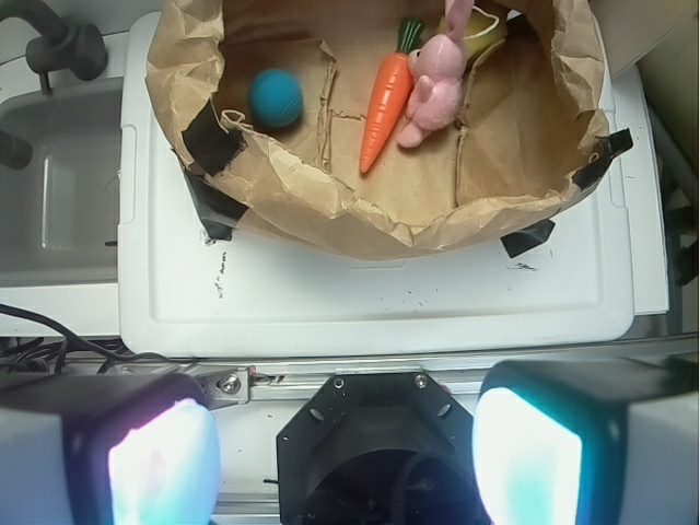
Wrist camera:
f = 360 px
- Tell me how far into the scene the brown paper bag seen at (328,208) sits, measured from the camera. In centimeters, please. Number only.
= 16.3
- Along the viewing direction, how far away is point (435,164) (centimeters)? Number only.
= 28.7
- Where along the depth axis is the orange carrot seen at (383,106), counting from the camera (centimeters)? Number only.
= 27.0
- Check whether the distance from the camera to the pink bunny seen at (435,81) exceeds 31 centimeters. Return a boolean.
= False
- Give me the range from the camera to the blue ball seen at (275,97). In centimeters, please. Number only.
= 25.5
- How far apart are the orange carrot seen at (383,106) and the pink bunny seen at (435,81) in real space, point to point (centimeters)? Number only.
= 4.2
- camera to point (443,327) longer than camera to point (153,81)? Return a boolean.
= True
